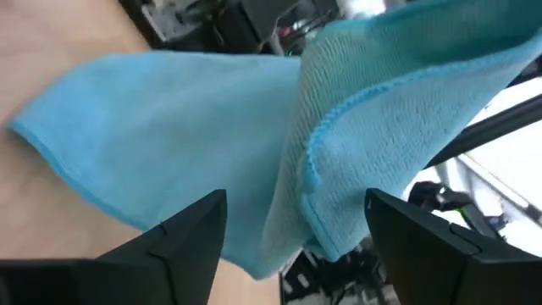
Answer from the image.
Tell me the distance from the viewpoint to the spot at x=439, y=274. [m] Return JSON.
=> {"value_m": 0.067}
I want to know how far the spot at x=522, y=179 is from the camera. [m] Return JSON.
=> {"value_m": 2.139}
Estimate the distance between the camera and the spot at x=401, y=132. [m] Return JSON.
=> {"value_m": 0.108}
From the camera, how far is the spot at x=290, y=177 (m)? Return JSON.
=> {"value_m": 0.108}
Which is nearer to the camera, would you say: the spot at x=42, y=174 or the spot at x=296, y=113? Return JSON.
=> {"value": "spot at x=296, y=113"}
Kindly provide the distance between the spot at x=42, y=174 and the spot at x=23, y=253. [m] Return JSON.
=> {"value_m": 0.051}
